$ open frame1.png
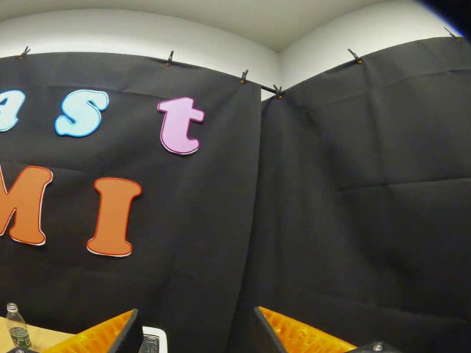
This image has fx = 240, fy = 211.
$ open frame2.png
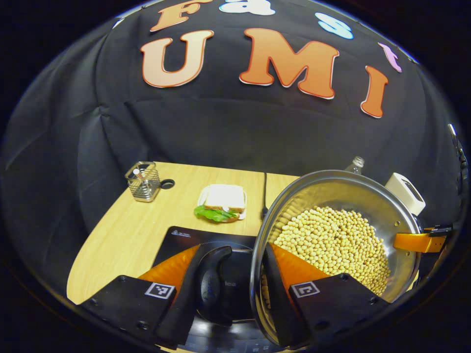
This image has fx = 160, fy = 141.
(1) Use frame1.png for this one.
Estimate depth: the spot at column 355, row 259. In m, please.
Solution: 0.528 metres.
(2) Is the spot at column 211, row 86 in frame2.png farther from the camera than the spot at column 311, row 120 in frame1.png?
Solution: No.
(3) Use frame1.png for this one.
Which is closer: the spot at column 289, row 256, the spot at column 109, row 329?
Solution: The spot at column 109, row 329.
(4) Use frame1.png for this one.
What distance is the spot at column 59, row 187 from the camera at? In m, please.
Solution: 0.567 metres.
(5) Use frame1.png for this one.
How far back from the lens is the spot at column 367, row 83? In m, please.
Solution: 0.642 metres.
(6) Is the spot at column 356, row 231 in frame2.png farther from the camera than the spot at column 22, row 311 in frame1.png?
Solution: No.
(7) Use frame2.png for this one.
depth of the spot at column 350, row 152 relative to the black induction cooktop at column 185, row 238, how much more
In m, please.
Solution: 0.211 metres.
